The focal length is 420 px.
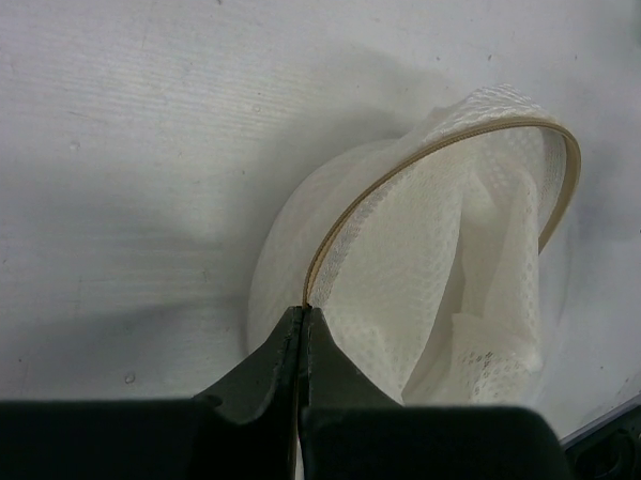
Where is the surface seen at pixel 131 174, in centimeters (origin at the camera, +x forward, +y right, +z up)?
(14.5, -6.5, 2.2)

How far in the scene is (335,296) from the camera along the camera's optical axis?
0.512 ft

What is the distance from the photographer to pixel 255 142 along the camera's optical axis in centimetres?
16.8

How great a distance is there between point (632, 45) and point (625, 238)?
0.18 m

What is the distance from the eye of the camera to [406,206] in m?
0.16

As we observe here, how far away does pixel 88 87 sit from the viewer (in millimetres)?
134

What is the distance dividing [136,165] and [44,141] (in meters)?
0.03

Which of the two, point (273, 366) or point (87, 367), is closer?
point (273, 366)

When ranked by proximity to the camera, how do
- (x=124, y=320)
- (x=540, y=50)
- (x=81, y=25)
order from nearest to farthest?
(x=81, y=25) → (x=124, y=320) → (x=540, y=50)

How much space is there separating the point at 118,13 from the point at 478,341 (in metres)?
0.19

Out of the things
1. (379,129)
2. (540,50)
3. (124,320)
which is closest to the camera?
(124,320)

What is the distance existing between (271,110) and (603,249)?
0.35 meters

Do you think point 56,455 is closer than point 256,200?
Yes

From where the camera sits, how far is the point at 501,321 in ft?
0.61

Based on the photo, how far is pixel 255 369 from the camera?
90 mm

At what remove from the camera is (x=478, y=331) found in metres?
0.19

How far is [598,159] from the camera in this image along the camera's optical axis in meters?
0.34

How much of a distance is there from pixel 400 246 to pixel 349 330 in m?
0.04

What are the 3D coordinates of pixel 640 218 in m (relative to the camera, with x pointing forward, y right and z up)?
(0.410, 0.326, 0.022)

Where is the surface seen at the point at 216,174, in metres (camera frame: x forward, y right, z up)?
(0.162, -0.040, 0.025)

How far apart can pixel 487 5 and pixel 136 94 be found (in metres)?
0.20

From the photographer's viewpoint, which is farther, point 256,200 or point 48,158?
point 256,200

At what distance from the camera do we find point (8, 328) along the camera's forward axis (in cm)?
13.3
